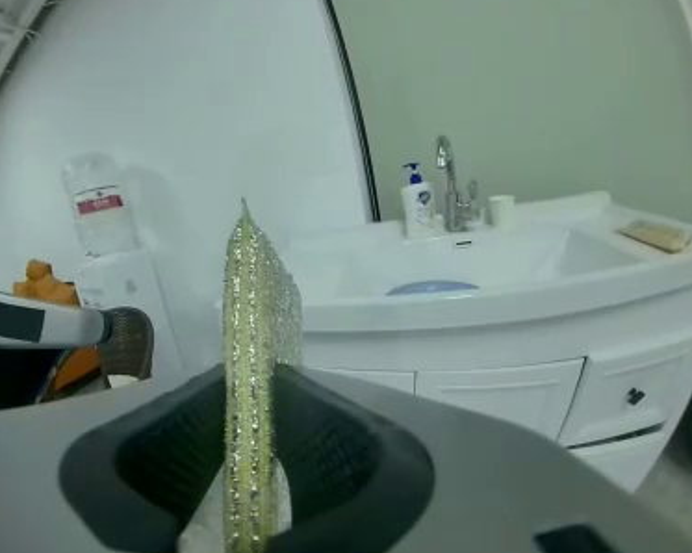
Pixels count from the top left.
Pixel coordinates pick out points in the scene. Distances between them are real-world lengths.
Judging from the image, how far is point column 106, row 45 from point column 212, row 108? Tell me briefly.
Answer: Around 827 mm.
Point column 507, row 349 is it farther from camera than point column 195, row 186? Reply YES or NO.
Answer: NO.
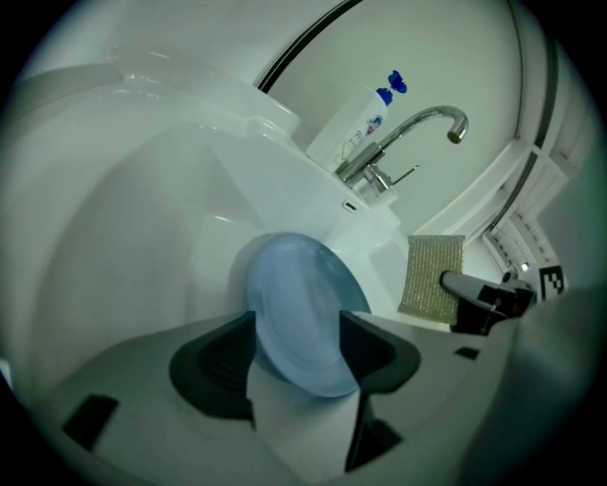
Judging from the image, how far is point column 415, row 280 from point column 279, row 283? Tell me briefly.
Answer: Around 197 mm.
Point column 393, row 266 is it farther from camera than point column 279, row 283? Reply YES or NO.
Answer: YES.
